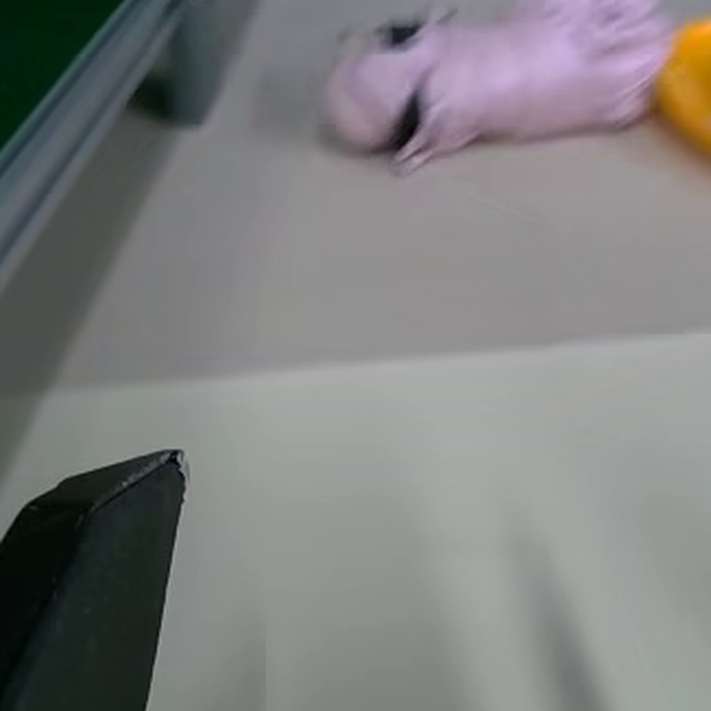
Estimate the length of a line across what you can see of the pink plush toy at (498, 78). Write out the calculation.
True size ≈ 16.7 cm
Endpoints: (335, 130), (670, 24)
Apparent size = sqrt((670 - 335)^2 + (130 - 24)^2) = 351 px
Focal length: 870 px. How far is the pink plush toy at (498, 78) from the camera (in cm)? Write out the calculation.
Depth = focal length * true size / apparent size = 870 * 16.7 / 351 = 41.4 cm
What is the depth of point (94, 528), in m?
0.076
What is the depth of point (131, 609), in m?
0.083
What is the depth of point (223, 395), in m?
0.278
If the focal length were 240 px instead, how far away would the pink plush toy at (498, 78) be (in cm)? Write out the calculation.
Depth = focal length * true size / apparent size = 240 * 16.7 / 351 = 11.4 cm
